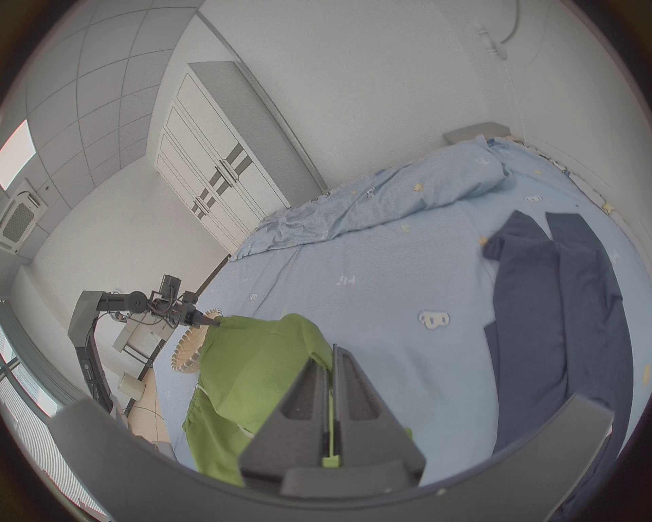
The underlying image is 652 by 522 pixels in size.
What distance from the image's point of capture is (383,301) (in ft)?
1.113

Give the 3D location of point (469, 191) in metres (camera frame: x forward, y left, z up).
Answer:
(0.379, -0.398, 0.193)

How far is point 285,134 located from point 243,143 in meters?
0.509

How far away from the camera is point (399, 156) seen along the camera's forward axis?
122.0cm

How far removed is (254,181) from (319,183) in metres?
0.652

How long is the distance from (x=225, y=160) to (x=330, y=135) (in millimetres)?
914

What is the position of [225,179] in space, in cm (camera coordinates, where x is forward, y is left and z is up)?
(138.6, 90.4, 74.6)

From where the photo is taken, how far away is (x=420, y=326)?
26.2 centimetres

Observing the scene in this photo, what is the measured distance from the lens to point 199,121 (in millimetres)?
999

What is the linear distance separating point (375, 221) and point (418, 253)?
0.706ft

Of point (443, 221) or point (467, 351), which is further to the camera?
point (443, 221)

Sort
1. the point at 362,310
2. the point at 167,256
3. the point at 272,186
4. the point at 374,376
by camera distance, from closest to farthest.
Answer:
the point at 374,376, the point at 362,310, the point at 272,186, the point at 167,256

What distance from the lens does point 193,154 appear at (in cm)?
127.3

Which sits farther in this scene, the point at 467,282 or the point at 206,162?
the point at 206,162

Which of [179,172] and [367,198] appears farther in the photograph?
[179,172]

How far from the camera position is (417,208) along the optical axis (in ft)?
1.567

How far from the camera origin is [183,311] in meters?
0.375

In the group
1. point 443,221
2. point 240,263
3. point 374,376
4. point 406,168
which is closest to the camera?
point 374,376

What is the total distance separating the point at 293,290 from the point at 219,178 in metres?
1.508

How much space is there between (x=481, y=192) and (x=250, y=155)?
54.90 inches

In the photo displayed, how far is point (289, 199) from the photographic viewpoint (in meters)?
1.364

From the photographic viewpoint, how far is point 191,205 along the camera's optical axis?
6.187 feet

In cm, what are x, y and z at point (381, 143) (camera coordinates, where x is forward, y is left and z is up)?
(121.0, -45.1, 94.4)
